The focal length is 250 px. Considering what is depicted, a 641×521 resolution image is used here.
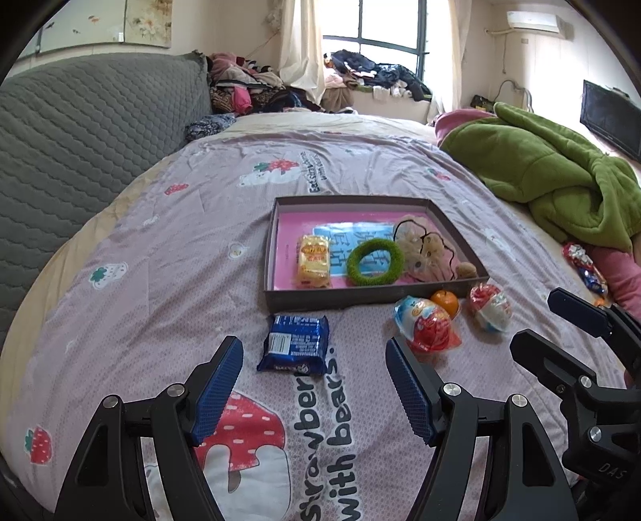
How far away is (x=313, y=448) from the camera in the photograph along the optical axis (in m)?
0.169

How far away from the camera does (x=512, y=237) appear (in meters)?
0.402

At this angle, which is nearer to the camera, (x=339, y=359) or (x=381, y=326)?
(x=339, y=359)

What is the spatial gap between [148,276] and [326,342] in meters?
0.271

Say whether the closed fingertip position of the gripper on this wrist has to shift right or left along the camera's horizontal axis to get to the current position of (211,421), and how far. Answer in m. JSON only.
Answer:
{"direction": "left", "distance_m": 0.037}

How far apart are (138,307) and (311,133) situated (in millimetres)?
811

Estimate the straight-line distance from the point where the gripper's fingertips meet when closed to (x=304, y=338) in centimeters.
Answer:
10.2

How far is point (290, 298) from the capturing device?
0.269 m

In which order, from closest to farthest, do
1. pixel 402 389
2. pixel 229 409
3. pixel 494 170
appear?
pixel 402 389, pixel 229 409, pixel 494 170

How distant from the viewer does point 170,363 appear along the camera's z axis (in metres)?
0.215

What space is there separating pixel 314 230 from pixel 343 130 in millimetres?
834

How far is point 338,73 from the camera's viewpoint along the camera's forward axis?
6.609ft

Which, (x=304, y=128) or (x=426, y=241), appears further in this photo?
(x=304, y=128)

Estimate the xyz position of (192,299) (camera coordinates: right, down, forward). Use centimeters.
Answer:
(-15.3, 3.0, 27.7)

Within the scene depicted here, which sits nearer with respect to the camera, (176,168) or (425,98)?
(176,168)

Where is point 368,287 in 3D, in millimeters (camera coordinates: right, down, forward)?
(57, 14, 267)

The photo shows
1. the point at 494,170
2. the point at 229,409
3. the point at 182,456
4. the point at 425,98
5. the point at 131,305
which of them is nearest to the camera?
the point at 182,456

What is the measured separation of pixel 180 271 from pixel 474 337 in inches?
15.44

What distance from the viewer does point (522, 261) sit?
347mm

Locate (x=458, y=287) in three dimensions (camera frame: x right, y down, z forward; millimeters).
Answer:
(181, 16, 279)

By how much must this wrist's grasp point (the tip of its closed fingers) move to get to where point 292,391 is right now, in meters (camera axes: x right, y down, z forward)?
(-0.022, 0.072, 0.078)

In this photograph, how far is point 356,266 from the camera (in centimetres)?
31.1

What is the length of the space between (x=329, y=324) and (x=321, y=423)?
108 mm

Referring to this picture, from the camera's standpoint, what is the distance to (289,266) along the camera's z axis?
331 millimetres

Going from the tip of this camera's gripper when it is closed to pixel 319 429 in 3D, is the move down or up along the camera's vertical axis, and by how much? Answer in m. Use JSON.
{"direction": "down", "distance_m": 0.094}

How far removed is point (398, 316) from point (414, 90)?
2997mm

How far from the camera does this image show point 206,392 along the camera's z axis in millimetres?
73
